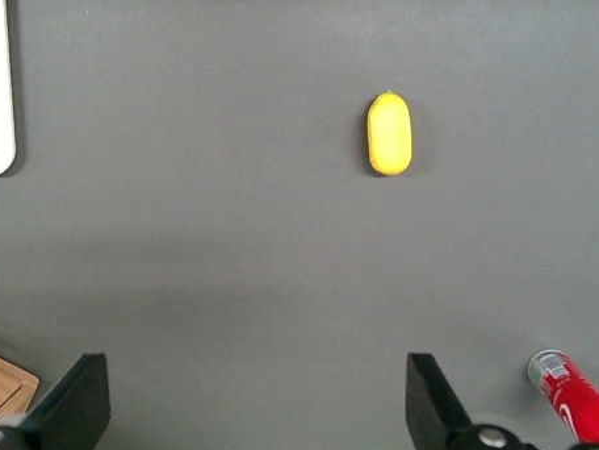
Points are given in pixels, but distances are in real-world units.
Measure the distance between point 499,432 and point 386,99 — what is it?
0.458m

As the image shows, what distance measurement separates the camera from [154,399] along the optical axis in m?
0.636

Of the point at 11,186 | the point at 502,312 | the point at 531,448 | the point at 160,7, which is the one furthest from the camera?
the point at 502,312

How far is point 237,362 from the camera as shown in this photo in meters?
0.627

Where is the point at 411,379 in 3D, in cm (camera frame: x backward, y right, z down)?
(-13.5, 2.9, 4.0)

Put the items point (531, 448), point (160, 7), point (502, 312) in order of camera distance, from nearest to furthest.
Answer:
point (531, 448), point (160, 7), point (502, 312)

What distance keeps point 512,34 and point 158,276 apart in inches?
18.85

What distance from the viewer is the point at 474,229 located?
59.0cm

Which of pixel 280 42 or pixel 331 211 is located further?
pixel 331 211

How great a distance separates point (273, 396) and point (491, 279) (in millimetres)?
299

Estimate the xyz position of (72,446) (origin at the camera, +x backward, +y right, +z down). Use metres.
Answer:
(-0.119, -0.053, 0.051)

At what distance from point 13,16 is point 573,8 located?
0.596 metres

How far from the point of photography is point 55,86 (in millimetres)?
534

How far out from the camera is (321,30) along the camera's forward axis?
1.731 ft

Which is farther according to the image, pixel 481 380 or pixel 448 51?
pixel 481 380

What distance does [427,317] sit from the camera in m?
0.618

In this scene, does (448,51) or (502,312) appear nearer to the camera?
(448,51)

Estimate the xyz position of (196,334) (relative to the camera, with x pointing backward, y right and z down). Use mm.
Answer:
(-616, -124, 131)

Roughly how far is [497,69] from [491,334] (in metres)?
0.312

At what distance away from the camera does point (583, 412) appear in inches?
20.55

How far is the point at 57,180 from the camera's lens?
0.562 metres

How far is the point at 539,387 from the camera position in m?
0.610

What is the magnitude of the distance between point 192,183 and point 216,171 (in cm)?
3.0
